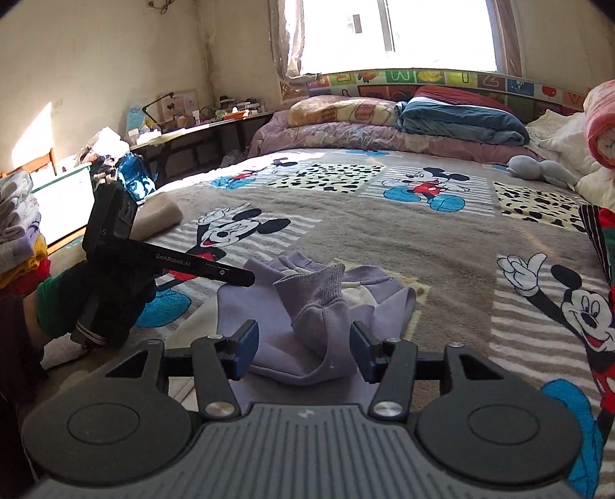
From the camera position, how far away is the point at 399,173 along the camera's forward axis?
762mm

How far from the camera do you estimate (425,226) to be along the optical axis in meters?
0.45

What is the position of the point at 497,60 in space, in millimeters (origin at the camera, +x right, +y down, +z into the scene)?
(1078, -1110, 1023)

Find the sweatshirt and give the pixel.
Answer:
(265,307)

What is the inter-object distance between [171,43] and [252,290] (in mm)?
2356

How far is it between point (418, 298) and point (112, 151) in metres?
1.62

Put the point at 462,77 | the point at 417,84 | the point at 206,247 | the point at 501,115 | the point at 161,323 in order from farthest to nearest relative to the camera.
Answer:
the point at 417,84 → the point at 462,77 → the point at 501,115 → the point at 206,247 → the point at 161,323

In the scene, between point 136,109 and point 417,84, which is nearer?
point 417,84

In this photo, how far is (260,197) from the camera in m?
0.68

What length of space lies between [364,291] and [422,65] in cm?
155.0

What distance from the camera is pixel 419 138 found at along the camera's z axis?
1.02m

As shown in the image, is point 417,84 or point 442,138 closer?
point 442,138

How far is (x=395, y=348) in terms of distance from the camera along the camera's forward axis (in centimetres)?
8.9

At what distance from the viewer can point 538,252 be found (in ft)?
1.11

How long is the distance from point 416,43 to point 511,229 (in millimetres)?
1505

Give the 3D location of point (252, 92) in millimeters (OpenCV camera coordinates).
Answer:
(-391, -1256, 1874)

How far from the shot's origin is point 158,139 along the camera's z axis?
1.23 metres

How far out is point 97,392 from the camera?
0.05m
